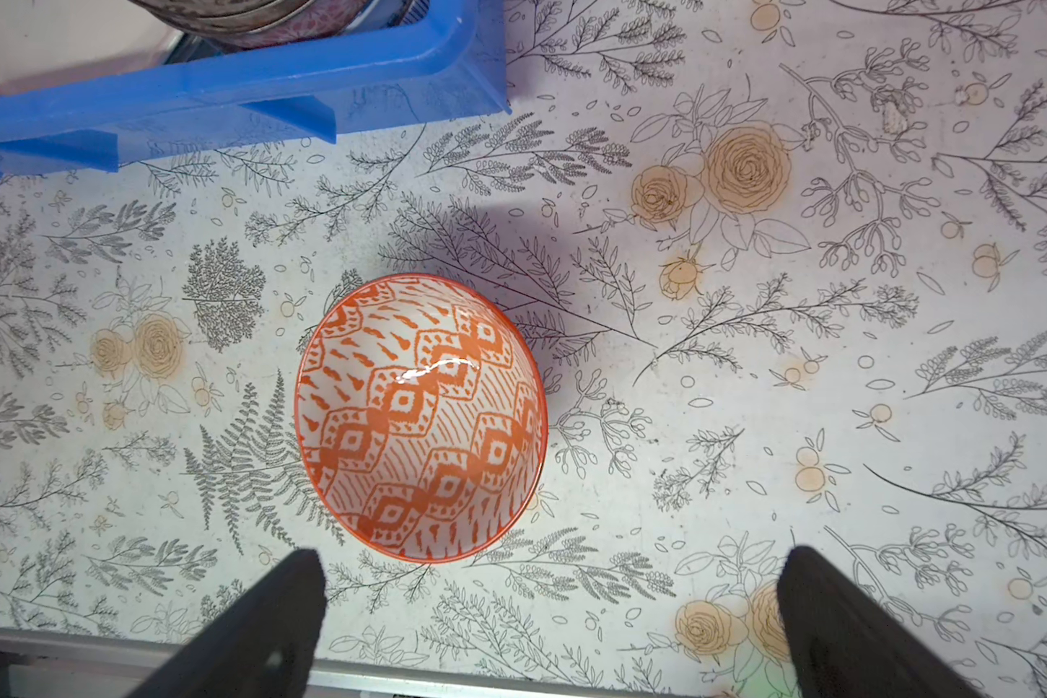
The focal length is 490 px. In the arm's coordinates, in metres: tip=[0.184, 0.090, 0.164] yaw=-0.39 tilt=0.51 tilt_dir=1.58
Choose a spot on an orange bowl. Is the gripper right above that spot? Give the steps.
Orange bowl: pixel (422, 416)
Spot straight below the gripper: (613, 408)
Error right in the picture ≈ -0.100 m
Error up in the picture ≈ -0.007 m
Picture right, in the arm's axes = (cos(yaw), sin(yaw)) = (cos(-0.39), sin(-0.39)) = (0.925, -0.380)
Picture up, in the arm's axes = (-sin(yaw), cos(yaw)) = (0.380, 0.925)
Move = error right · picture right + error up · picture up = -0.100 · (0.925, -0.380) + (-0.007) · (0.380, 0.925) = (-0.095, 0.032) m
New position = tip + move = (0.184, 0.090) + (-0.095, 0.032) = (0.089, 0.122) m
Distance to move = √((-0.095)² + 0.032²) = 0.100 m
Lined up (within 0.02 m)? 0.100 ≥ 0.02, so no
